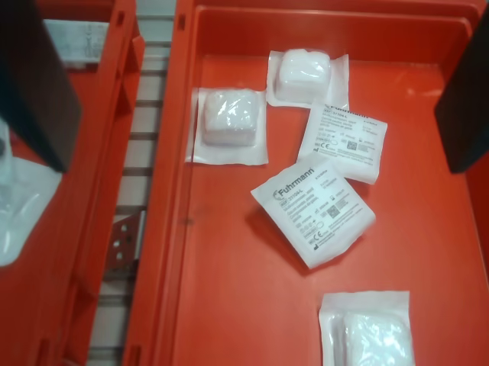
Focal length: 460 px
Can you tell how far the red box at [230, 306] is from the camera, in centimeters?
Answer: Close to 37.6 cm.
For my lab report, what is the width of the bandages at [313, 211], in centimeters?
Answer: Looks like 7.0 cm.
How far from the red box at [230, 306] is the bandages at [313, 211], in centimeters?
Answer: I get 10.2 cm.
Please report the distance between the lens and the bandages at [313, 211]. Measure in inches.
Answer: Approximately 15.1 in.
